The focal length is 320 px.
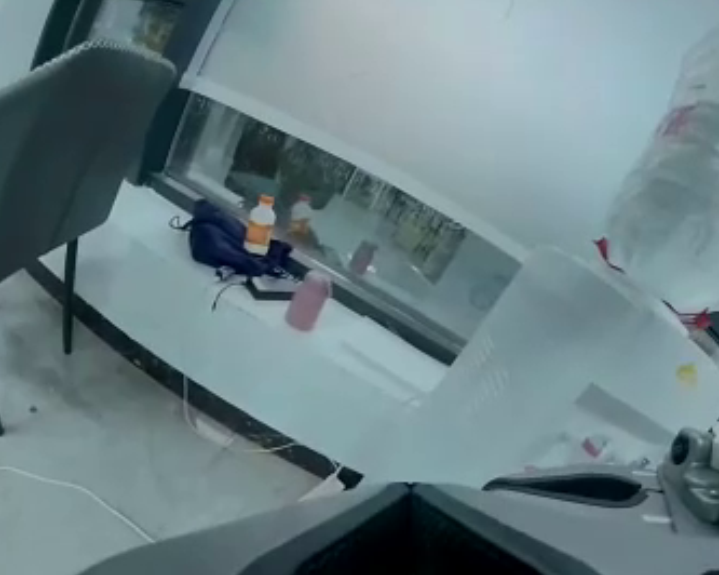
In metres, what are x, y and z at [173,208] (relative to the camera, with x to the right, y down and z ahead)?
(-0.626, -0.270, 1.063)

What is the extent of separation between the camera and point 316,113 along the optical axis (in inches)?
38.02

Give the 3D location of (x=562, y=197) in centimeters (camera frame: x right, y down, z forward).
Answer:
(58.4, -28.0, 84.1)

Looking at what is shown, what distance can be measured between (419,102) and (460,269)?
0.522m

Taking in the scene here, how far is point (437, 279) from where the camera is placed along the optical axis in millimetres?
1058

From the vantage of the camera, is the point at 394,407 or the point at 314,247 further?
the point at 314,247

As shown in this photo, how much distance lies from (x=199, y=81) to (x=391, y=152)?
717 millimetres

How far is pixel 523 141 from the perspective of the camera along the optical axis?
2.729ft

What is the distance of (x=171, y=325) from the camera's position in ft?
2.765

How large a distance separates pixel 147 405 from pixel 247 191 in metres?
0.744

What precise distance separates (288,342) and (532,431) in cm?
57.7

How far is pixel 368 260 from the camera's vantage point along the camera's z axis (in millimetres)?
1098

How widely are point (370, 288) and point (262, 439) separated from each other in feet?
1.905

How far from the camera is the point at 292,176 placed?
1079 mm

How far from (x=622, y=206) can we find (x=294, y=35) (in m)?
1.037

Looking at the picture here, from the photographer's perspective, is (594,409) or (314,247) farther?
(314,247)

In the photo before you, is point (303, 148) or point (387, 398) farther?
point (303, 148)

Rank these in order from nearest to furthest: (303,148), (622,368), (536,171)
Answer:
1. (622,368)
2. (536,171)
3. (303,148)

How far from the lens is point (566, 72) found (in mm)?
742

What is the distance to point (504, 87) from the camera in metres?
0.807

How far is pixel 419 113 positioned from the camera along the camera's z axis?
0.891 meters

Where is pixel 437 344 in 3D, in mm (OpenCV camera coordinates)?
(240, 178, 987)

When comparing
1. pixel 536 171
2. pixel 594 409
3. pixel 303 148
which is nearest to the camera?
pixel 594 409
